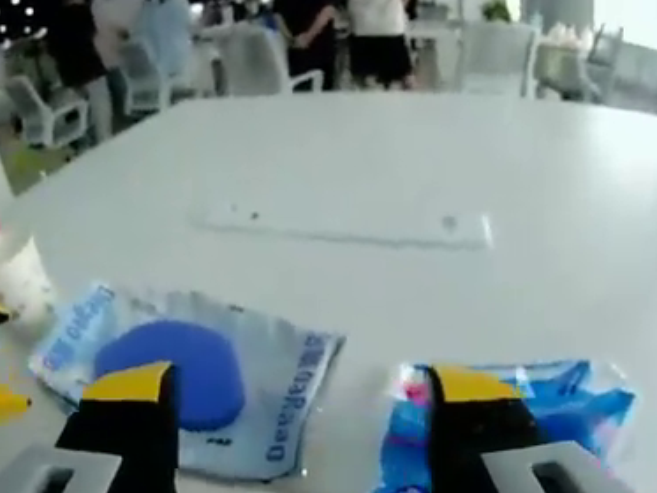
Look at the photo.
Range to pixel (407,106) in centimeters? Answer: 69.7 cm.
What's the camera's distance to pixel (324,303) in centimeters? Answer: 27.4 cm.
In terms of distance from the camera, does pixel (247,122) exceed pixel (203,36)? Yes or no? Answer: No.
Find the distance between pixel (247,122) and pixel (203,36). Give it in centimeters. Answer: 269.4 cm.
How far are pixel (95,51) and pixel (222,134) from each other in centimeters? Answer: 232.6 cm.
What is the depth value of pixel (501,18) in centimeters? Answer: 248.7 cm.
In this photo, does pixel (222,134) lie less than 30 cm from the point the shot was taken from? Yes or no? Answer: No.
